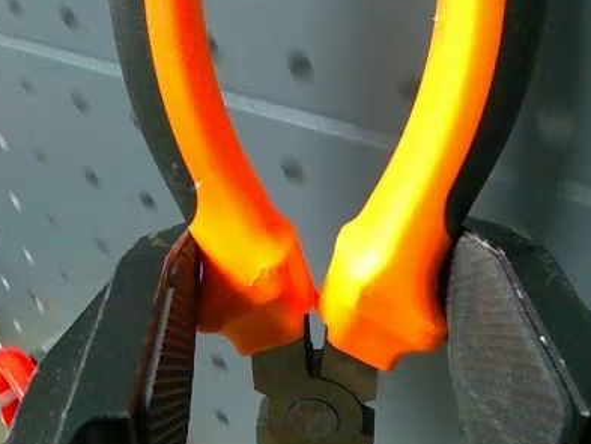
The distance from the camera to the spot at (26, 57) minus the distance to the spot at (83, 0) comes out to 2.2 cm.
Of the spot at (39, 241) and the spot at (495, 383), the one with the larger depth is the spot at (39, 241).
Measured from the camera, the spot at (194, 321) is 8.6 cm away.
